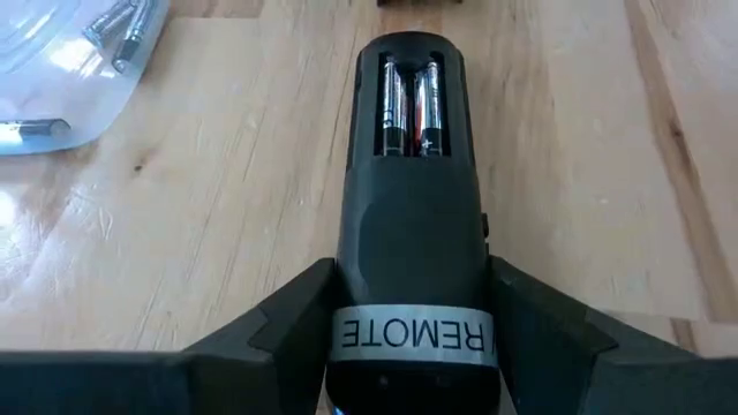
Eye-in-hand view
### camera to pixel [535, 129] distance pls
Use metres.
0.140 m

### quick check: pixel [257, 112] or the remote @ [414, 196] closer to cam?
The remote @ [414, 196]

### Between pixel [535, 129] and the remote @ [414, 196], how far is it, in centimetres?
6.6 cm

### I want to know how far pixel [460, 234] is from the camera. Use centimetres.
10.1 cm

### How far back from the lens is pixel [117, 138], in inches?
5.9 in

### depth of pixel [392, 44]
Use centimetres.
13.8 cm

